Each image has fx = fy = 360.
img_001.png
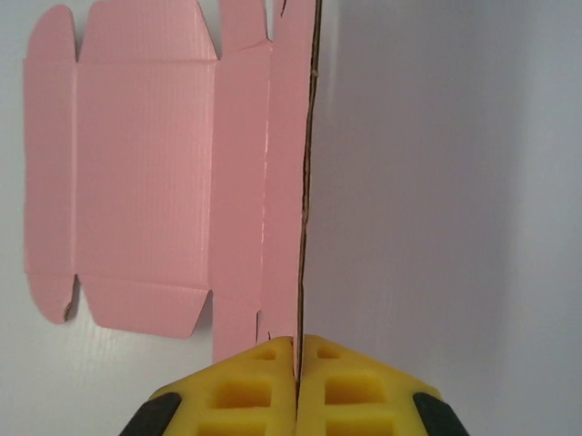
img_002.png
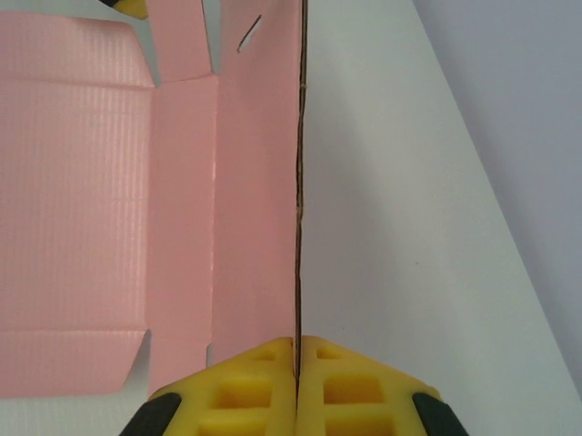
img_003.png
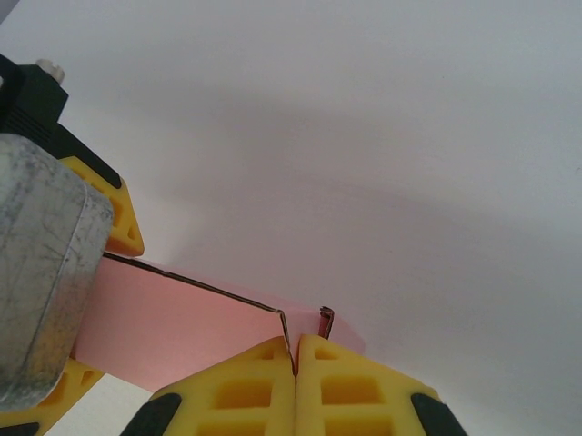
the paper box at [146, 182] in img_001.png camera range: 237 mm
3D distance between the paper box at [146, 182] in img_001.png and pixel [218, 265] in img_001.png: 75 mm
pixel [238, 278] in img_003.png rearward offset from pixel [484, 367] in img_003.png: 63 mm
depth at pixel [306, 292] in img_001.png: 244 mm
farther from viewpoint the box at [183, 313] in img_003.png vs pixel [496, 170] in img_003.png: pixel [496, 170] in img_003.png
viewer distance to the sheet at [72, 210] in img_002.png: 176 mm
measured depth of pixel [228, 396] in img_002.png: 71 mm
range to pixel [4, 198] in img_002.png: 170 mm
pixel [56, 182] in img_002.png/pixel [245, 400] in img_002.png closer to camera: pixel [245, 400] in img_002.png
